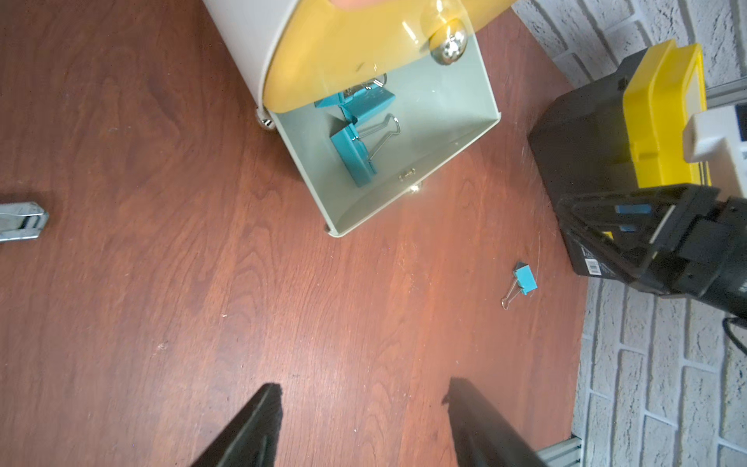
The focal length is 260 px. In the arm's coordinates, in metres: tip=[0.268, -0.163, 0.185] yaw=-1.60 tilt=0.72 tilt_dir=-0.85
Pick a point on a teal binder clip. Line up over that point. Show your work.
Teal binder clip: at (351, 148)
Going straight down, the gripper lands at: (266, 297)
Offset right in the image ≈ 0.065 m
Offset up in the image ≈ 0.128 m
Image right, in the arm's axes = (cos(yaw), sin(yaw)) = (cos(-1.60), sin(-1.60)) = (-0.029, -1.000)
Image up, in the arm's axes = (-sin(yaw), cos(yaw)) = (1.000, -0.029)
Move = offset right * image right + offset up * image up = 0.065 * (-0.029, -1.000) + 0.128 * (1.000, -0.029) = (0.126, -0.069) m
Goal = tip + move = (0.268, -0.163) + (0.126, -0.069) = (0.394, -0.232) m
Distance to move = sqrt(0.126^2 + (-0.069)^2) = 0.144 m
Lined up to begin with (within 0.02 m)? 0.144 >= 0.02, so no
